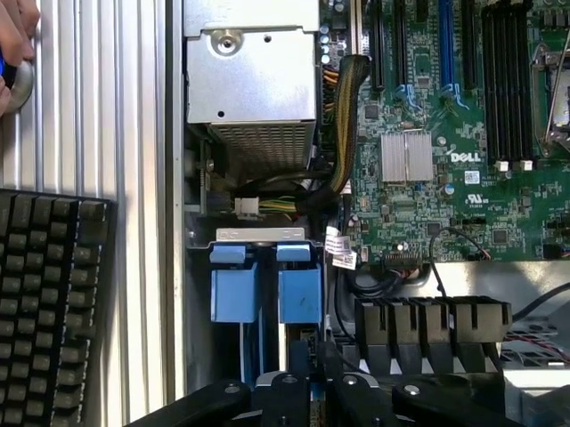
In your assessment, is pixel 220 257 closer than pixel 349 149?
Yes

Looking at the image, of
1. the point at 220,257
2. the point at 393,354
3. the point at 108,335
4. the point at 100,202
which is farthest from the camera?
the point at 108,335

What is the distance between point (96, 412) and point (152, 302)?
4.51 inches

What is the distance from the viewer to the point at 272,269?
0.194m

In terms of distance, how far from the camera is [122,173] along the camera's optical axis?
339 millimetres

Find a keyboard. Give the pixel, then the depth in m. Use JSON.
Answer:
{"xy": [49, 302], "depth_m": 0.296}

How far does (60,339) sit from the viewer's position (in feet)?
0.990

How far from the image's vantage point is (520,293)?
0.313m

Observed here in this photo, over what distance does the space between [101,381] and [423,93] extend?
15.76 inches

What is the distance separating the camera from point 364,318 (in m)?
0.232

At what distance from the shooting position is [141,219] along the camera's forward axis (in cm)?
33.7

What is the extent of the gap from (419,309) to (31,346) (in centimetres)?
31.6

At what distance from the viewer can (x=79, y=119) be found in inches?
13.42

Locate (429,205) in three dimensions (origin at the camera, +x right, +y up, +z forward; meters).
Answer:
(0.127, 0.011, 0.305)

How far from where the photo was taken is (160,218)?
0.338 meters

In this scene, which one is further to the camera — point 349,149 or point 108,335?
point 108,335

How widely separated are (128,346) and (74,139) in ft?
0.685

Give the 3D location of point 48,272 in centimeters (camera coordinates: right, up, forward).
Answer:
(-20.2, -4.7, 29.7)
